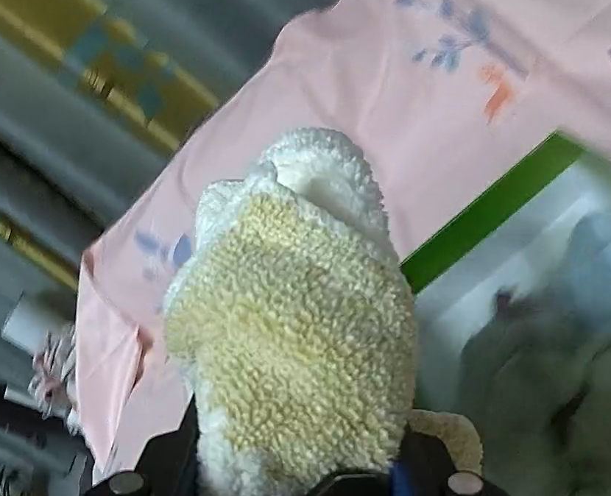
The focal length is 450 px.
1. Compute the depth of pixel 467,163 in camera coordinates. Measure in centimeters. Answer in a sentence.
The distance between the camera and pixel 467,163 comes out to 46.4 centimetres.
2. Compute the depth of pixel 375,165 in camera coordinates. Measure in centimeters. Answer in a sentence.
The distance between the camera and pixel 375,165 comes out to 56.5 centimetres.
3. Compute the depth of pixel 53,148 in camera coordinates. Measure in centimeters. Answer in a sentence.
The distance between the camera and pixel 53,148 comes out to 103.8 centimetres.
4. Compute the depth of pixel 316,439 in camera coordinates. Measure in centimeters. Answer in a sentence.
The distance between the camera and pixel 316,439 comes out to 8.3 centimetres.
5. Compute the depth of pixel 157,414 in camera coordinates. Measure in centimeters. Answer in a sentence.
The distance between the camera and pixel 157,414 comes out to 63.7 centimetres.
